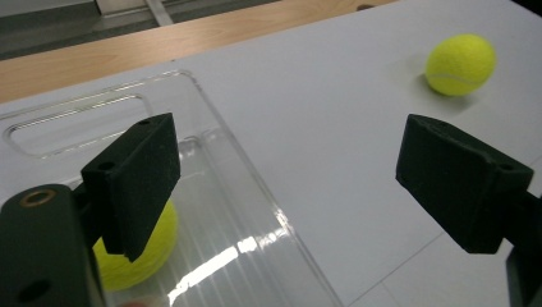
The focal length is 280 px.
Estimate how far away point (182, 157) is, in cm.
24.3
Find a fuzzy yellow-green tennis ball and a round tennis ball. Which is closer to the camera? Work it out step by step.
Fuzzy yellow-green tennis ball: at (123, 273), depth ≈ 15.5 cm
Round tennis ball: at (462, 60), depth ≈ 28.8 cm
Compare the depths: 15.5 < 28.8
Closer to the camera: fuzzy yellow-green tennis ball
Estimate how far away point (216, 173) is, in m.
0.24
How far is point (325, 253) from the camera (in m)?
0.21
